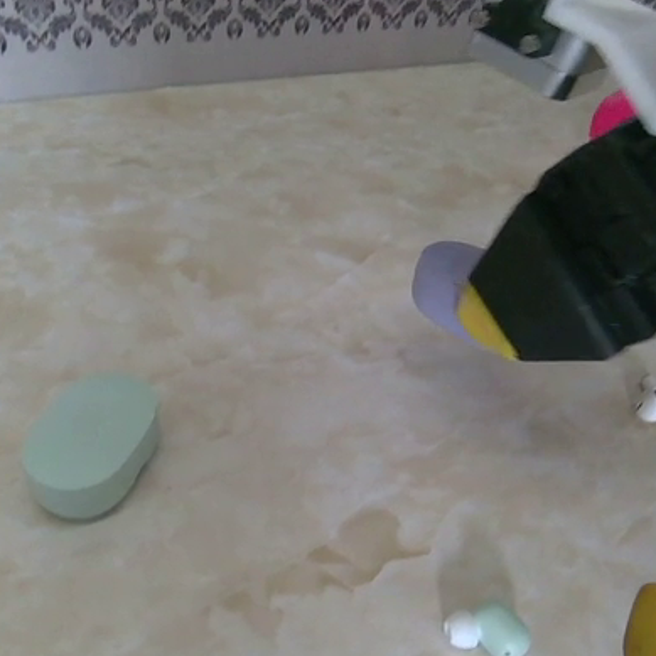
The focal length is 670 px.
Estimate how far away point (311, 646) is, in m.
0.222
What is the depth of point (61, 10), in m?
0.468
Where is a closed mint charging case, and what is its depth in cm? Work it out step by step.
Location: (91, 447)
Endpoints: (47, 512), (132, 378)
Size in the image = sqrt((132 - 47)^2 + (512 - 378)^2) = 159 px
True size: about 6.1 cm
Depth = focal length * true size / size in the image = 670 * 6.1 / 159 = 25.7 cm
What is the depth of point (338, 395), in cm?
30.7
